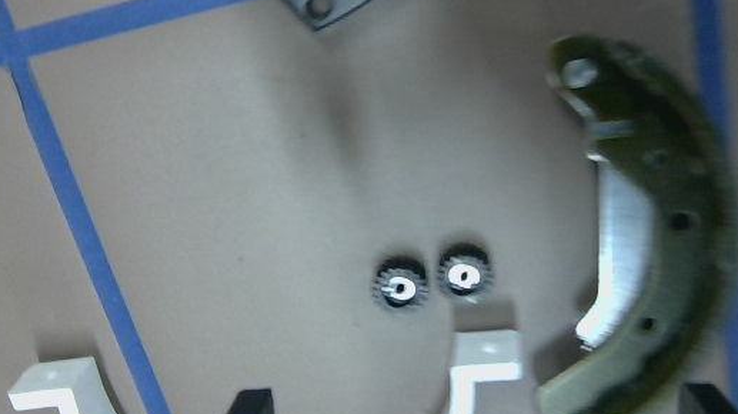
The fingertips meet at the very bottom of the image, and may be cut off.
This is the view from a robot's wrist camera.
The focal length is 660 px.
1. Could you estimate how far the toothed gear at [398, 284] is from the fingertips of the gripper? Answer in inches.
~4.0 in
